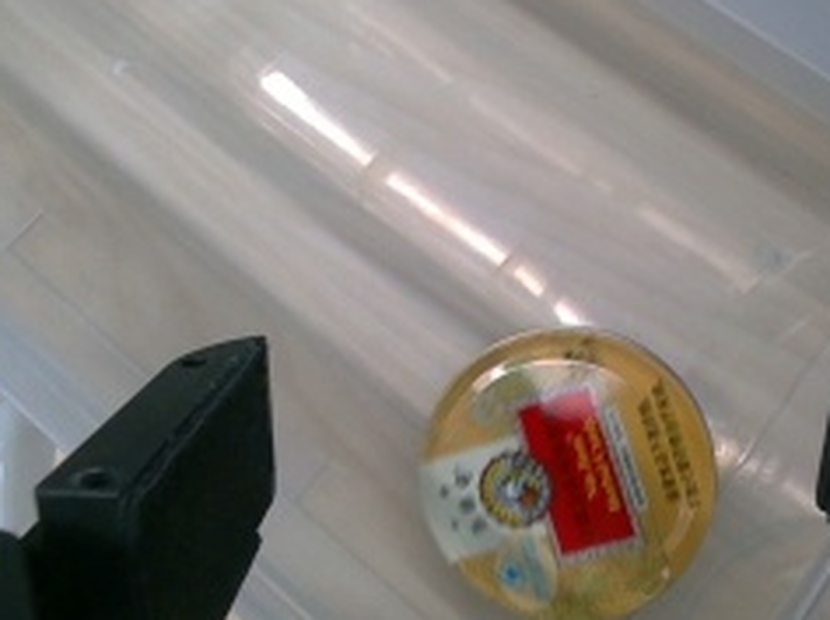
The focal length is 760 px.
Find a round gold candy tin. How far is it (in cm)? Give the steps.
Position in the image: (569, 460)
Edges: (464, 372), (672, 580)
Size in pixels = √((672 − 464)² + (580 − 372)²) = 294 px
Real size ≈ 7.0 cm
Distance from the camera = focal length × real size ÷ size in pixels = 760 × 7.0 ÷ 294 = 18.1 cm
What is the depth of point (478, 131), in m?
0.25
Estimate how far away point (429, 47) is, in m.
0.26
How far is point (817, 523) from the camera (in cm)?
21.3
